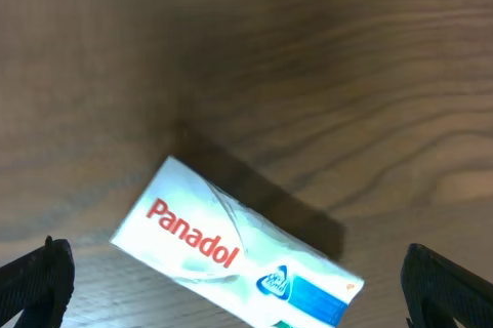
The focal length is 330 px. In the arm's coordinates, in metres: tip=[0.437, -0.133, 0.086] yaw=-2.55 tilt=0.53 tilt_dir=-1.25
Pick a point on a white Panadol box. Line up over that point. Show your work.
White Panadol box: at (191, 232)
Going straight down, the gripper lands at: (216, 231)
Offset right in the image ≈ -0.011 m
Offset up in the image ≈ -0.001 m
Image right, in the arm's axes = (cos(yaw), sin(yaw)) = (cos(-2.55), sin(-2.55)) = (-0.830, -0.558)
Image up, in the arm's axes = (-sin(yaw), cos(yaw)) = (0.558, -0.830)
Move = offset right * image right + offset up * image up = -0.011 * (-0.830, -0.558) + (-0.001) * (0.558, -0.830) = (0.009, 0.007) m
New position = tip + move = (0.437, -0.133) + (0.009, 0.007) = (0.446, -0.126) m
Length of the move = sqrt(0.009^2 + 0.007^2) = 0.011 m
Lined up to begin with (within 0.02 m)? 0.011 < 0.02, so yes
